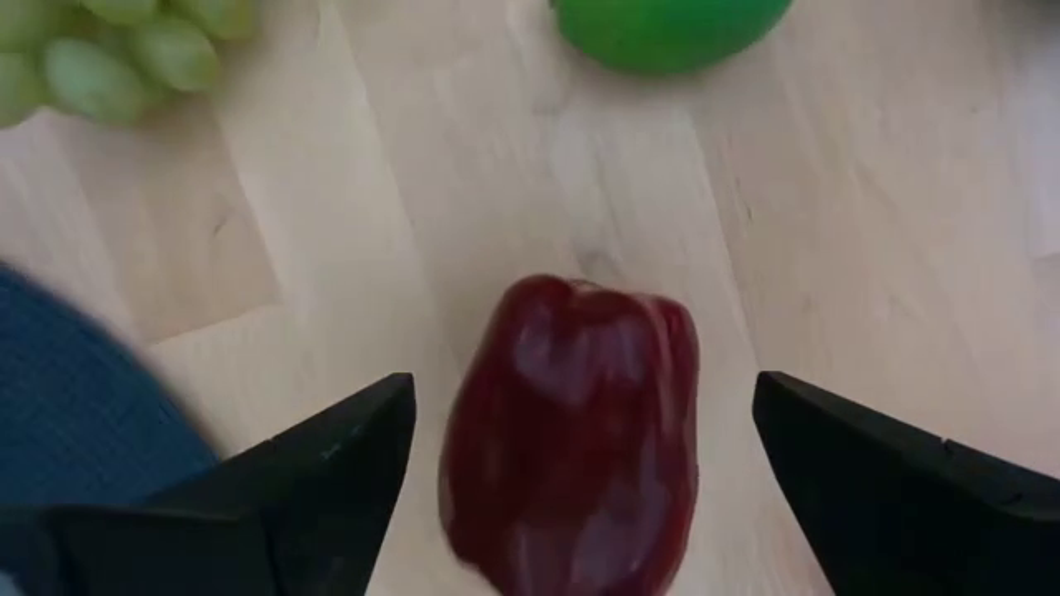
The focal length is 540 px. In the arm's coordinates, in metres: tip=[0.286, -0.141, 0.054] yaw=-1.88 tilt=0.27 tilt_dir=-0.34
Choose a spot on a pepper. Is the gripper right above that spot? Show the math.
Pepper: at (568, 471)
Where the gripper would land: (575, 371)
Offset right in the picture ~ -0.001 m
Offset up in the picture ~ -0.022 m
Picture right, in the arm's axes = (cos(yaw), sin(yaw)) = (cos(-1.88), sin(-1.88)) = (-0.304, -0.953)
Picture up, in the arm's axes = (-sin(yaw), cos(yaw)) = (0.953, -0.304)
Move = offset right * picture right + offset up * picture up = -0.001 * (-0.304, -0.953) + (-0.022) * (0.953, -0.304) = (-0.021, 0.008) m
Goal = tip + move = (0.286, -0.141) + (-0.021, 0.008) = (0.265, -0.133) m
Length of the move = sqrt((-0.021)**2 + 0.008**2) = 0.022 m
Lined up (within 0.02 m)? 0.022 >= 0.02, so no
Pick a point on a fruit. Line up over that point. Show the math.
Fruit: at (646, 35)
Where the gripper would land: (575, 371)
Offset right in the picture ~ 0.018 m
Offset up in the picture ~ 0.082 m
Picture right, in the arm's axes = (cos(yaw), sin(yaw)) = (cos(-1.88), sin(-1.88)) = (-0.304, -0.953)
Picture up, in the arm's axes = (-sin(yaw), cos(yaw)) = (0.953, -0.304)
Move = offset right * picture right + offset up * picture up = 0.018 * (-0.304, -0.953) + 0.082 * (0.953, -0.304) = (0.073, -0.042) m
Goal = tip + move = (0.286, -0.141) + (0.073, -0.042) = (0.359, -0.183) m
Length of the move = sqrt(0.073**2 + (-0.042)**2) = 0.084 m
Lined up before moving (within 0.02 m)? 0.084 >= 0.02, so no
